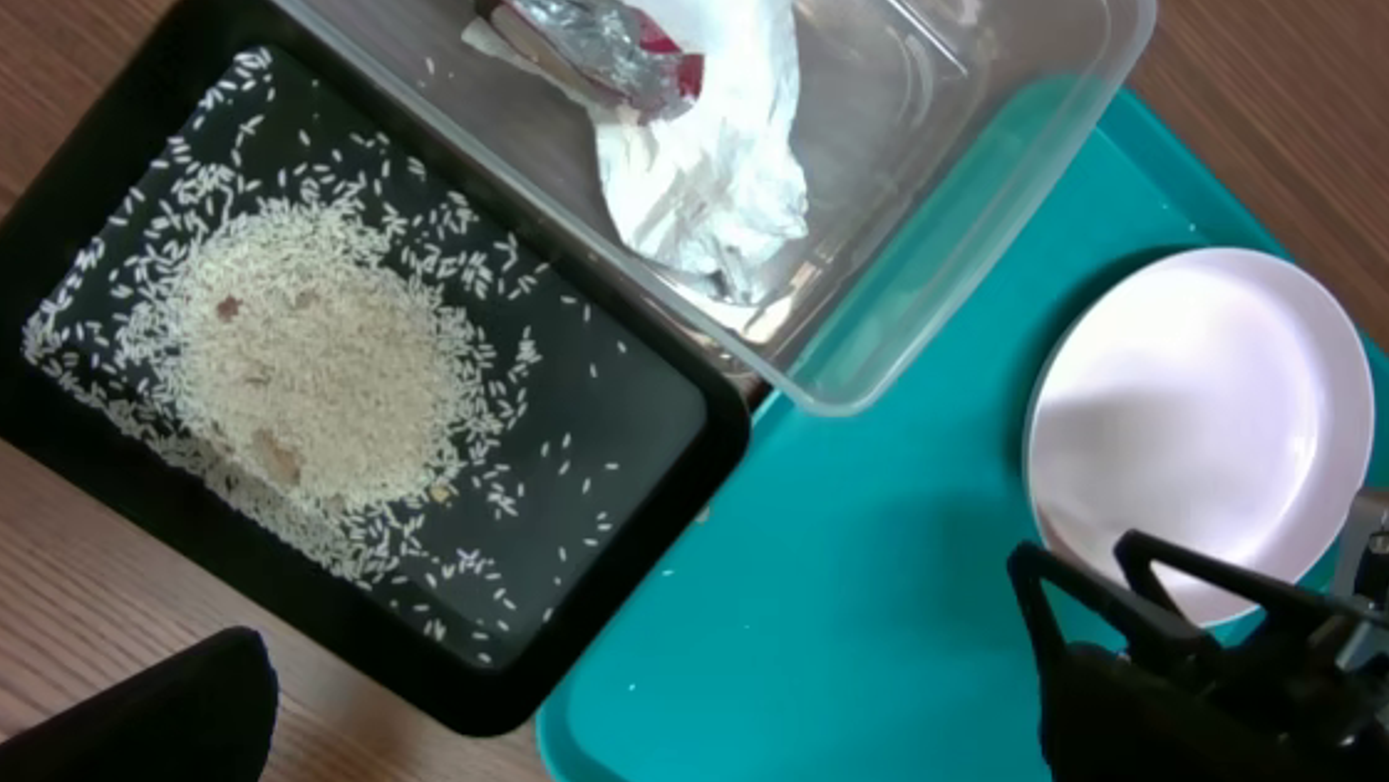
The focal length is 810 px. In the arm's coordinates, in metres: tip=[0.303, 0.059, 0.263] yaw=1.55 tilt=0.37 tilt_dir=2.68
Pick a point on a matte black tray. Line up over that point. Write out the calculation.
Matte black tray: pixel (663, 413)
Spot straight below the gripper: (562, 389)
Offset right in the picture ≈ 0.045 m
Offset up in the picture ≈ -0.011 m
Picture right, in the arm's axes = (cos(yaw), sin(yaw)) = (cos(1.55), sin(1.55)) = (0.021, 1.000)
Picture up, in the arm's axes = (-sin(yaw), cos(yaw)) = (-1.000, 0.021)
Move = offset right × picture right + offset up × picture up = 0.045 × (0.021, 1.000) + (-0.011) × (-1.000, 0.021) = (0.012, 0.045) m
Target = tip + move = (0.303, 0.059) + (0.012, 0.045) = (0.315, 0.104) m
Distance to move = √(0.012² + 0.045²) = 0.047 m
Lined up before moving (within 0.02 m)? 0.047 ≥ 0.02, so no
